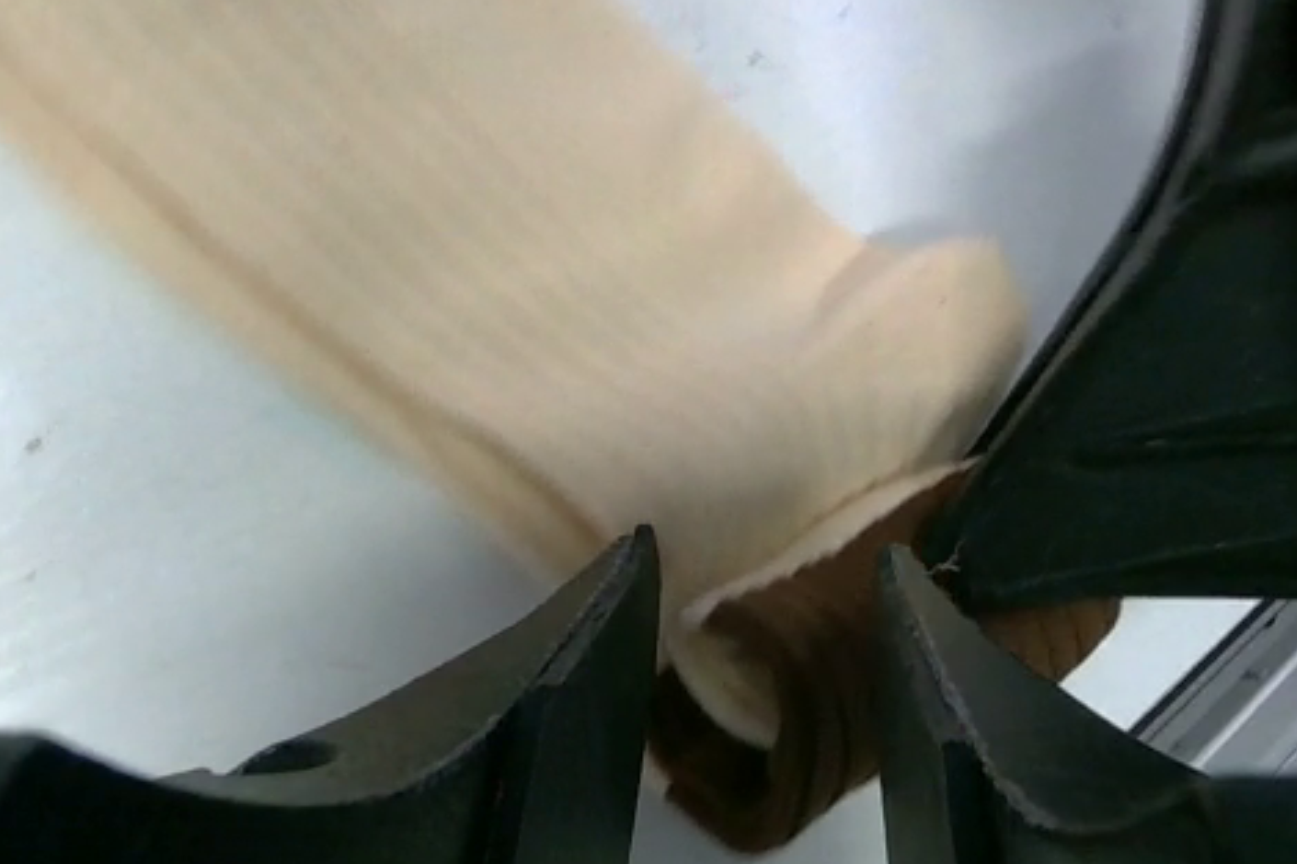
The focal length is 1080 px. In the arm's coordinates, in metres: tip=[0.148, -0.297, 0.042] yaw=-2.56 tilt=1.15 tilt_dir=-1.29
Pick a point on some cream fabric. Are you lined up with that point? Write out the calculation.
Cream fabric: at (310, 59)
Going straight down, the gripper lands at: (690, 573)
Error right in the picture ≈ -0.060 m
Error up in the picture ≈ 0.072 m
Picture right, in the arm's axes = (cos(yaw), sin(yaw)) = (cos(-2.56), sin(-2.56)) = (-0.836, -0.549)
Picture up, in the arm's axes = (-sin(yaw), cos(yaw)) = (0.549, -0.836)
Move = error right · picture right + error up · picture up = -0.060 · (-0.836, -0.549) + 0.072 · (0.549, -0.836) = (0.090, -0.027) m
Target = tip + move = (0.148, -0.297) + (0.090, -0.027) = (0.238, -0.324) m
Length of the move = √(0.090² + (-0.027)²) = 0.094 m
Lined up (within 0.02 m)? 0.094 ≥ 0.02, so no
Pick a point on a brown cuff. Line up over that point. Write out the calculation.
Brown cuff: at (807, 625)
Going straight down, the gripper lands at: (690, 573)
Error right in the picture ≈ 0.013 m
Error up in the picture ≈ -0.008 m
Picture right, in the arm's axes = (cos(yaw), sin(yaw)) = (cos(-2.56), sin(-2.56)) = (-0.836, -0.549)
Picture up, in the arm's axes = (-sin(yaw), cos(yaw)) = (0.549, -0.836)
Move = error right · picture right + error up · picture up = 0.013 · (-0.836, -0.549) + (-0.008) · (0.549, -0.836) = (-0.015, 0.000) m
Target = tip + move = (0.148, -0.297) + (-0.015, 0.000) = (0.133, -0.297) m
Length of the move = √((-0.015)² + 0.000²) = 0.015 m
Already lined up (within 0.02 m)? 0.015 < 0.02, so yes
